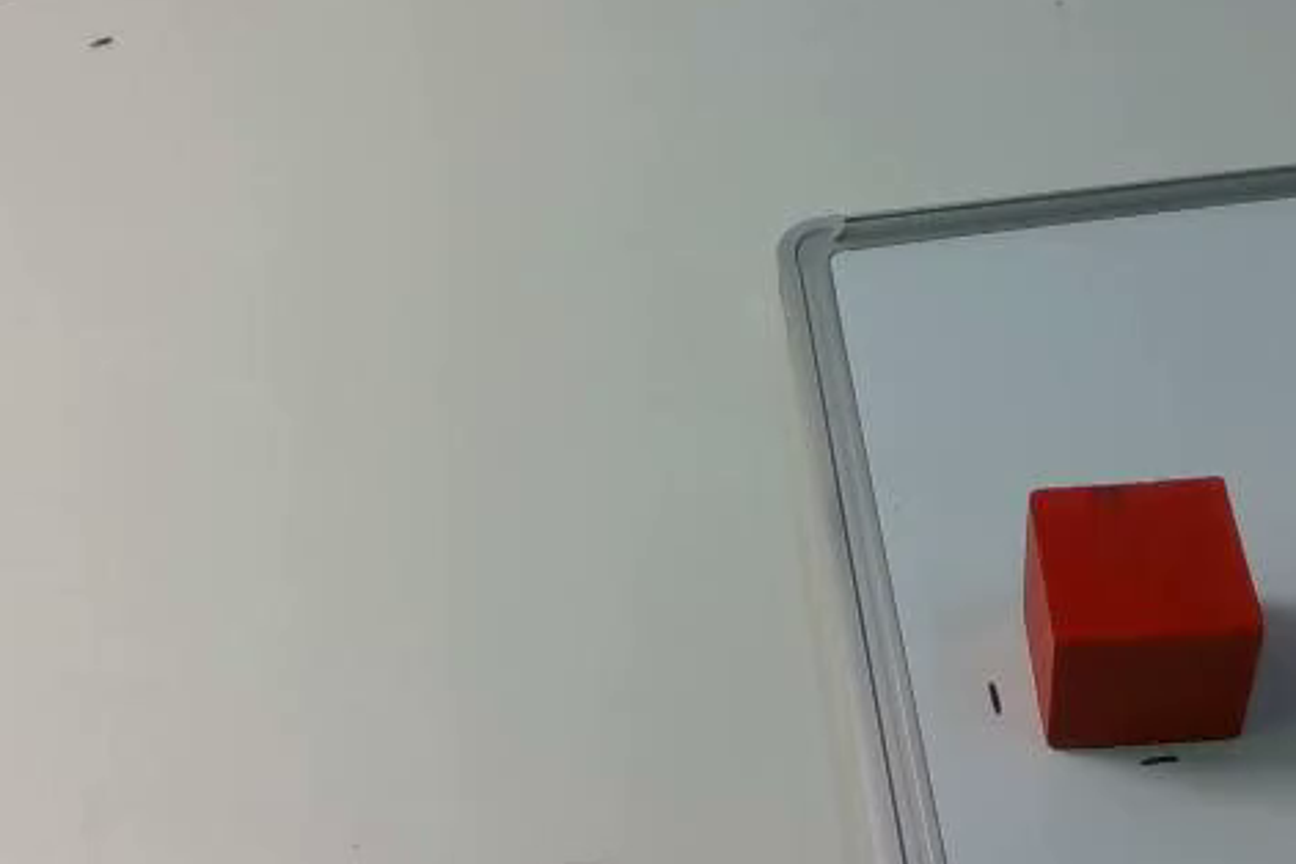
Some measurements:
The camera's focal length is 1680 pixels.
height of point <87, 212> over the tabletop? 0.0 cm
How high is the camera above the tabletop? 39.0 cm
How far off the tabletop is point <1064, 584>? 5.7 cm
